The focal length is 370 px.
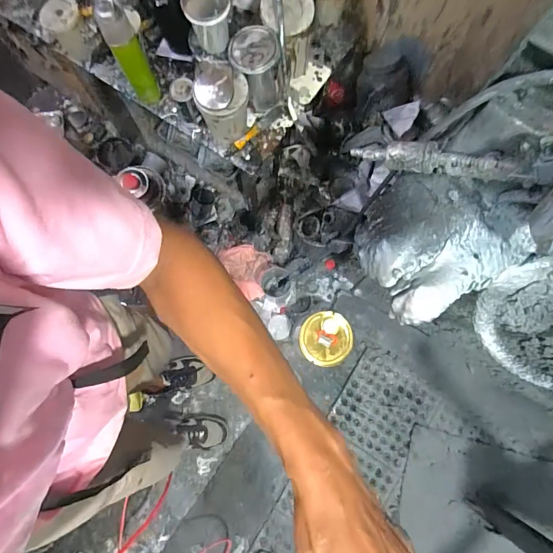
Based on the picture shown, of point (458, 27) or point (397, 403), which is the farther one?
point (397, 403)

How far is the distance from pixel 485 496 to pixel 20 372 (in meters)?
1.456

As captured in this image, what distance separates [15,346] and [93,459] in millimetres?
359

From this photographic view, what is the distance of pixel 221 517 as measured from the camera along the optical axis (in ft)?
3.977

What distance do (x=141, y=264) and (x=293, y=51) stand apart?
73.3 centimetres

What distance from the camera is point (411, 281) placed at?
1.580ft

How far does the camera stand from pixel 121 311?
2.107ft

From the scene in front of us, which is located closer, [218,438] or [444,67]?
[444,67]

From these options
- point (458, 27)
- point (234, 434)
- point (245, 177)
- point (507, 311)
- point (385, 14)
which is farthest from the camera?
point (234, 434)

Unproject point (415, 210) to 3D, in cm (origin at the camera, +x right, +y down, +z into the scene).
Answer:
(17.5, -8.2, 46.1)

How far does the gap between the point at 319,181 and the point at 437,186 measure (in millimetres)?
691

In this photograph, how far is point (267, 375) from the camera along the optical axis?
29.0 centimetres

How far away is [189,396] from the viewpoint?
1.294 m

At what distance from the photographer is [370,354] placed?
52.98 inches

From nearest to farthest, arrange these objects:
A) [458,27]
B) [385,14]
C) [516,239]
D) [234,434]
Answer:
[516,239] < [458,27] < [385,14] < [234,434]

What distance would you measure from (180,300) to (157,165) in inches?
52.21

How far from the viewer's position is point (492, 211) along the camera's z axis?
48.9cm

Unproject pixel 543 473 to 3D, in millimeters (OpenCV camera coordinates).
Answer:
(906, 667, 1244)

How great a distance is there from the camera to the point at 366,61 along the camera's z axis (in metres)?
0.986

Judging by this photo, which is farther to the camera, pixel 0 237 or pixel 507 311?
pixel 507 311

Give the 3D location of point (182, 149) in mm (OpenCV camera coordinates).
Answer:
(-319, -432, 1249)

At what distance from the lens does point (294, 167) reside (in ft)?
3.886

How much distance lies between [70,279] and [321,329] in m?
0.947
